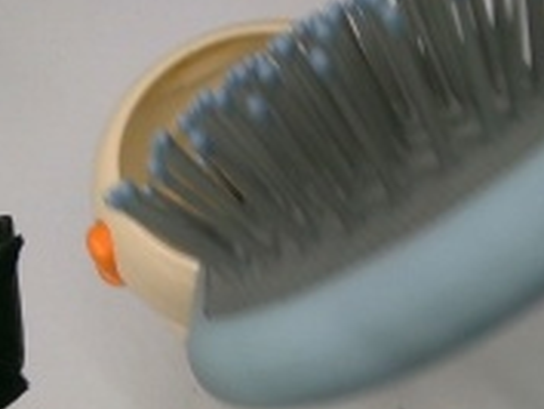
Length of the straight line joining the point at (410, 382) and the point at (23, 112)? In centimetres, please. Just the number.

22.8

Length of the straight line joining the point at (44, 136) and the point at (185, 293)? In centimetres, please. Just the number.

18.9

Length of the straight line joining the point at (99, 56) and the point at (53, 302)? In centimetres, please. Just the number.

13.3

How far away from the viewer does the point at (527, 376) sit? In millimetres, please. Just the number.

239

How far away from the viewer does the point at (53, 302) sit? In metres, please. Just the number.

0.284

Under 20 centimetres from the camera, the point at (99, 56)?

No

